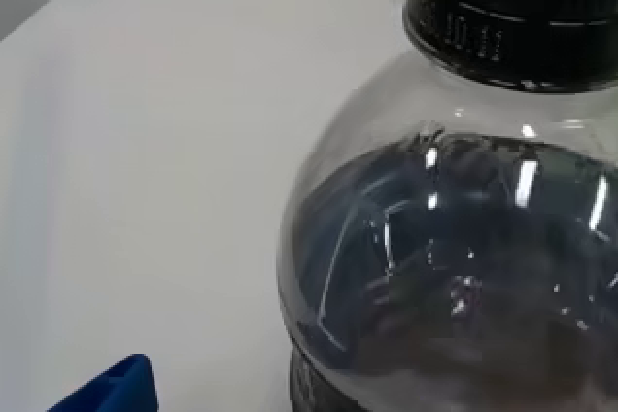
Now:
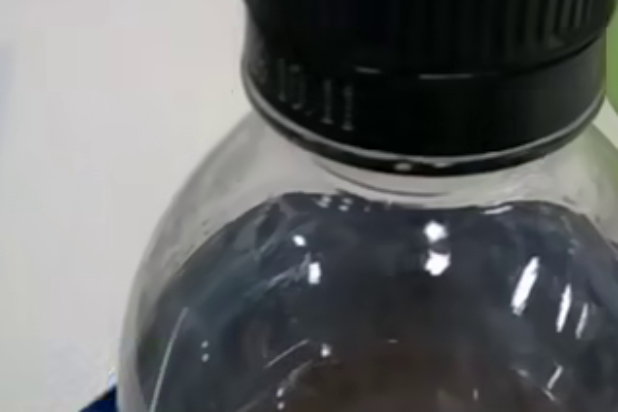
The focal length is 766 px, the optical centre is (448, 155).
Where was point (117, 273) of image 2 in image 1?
[176, 254]
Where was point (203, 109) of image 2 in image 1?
[242, 110]
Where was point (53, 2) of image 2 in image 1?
[94, 10]
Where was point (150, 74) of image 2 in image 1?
[191, 77]
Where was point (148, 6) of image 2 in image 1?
[184, 15]
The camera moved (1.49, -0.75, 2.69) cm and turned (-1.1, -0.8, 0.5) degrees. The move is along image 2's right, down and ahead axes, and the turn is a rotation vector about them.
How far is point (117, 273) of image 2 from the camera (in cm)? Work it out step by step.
In image 1: (176, 254)
Lens distortion: small
With the camera's turn undone = (176, 254) rotated by (1.1, 0.8, -0.5) degrees = (189, 241)
Shift in x = 189 - 117 = 72 px
Pixels from centre = 189 - 448 = -259 px
Depth = (focal length × move right - pixels from centre × move ahead) / shift = (766 × 1.49 - (-259) × 2.69) / 72 = (1141.34 - (-696.71)) / 72 = 1838.05 / 72 = 25.5 cm
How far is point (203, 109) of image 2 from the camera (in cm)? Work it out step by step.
In image 1: (242, 110)
Lens distortion: small
With the camera's turn undone = (242, 110) rotated by (1.1, 0.8, -0.5) degrees = (253, 97)
Shift in x = 253 - 203 = 50 px
Pixels from centre = 253 - 448 = -195 px
Depth = (focal length × move right - pixels from centre × move ahead) / shift = (766 × 1.49 - (-195) × 2.69) / 50 = (1141.34 - (-524.55)) / 50 = 1665.89 / 50 = 33.3 cm
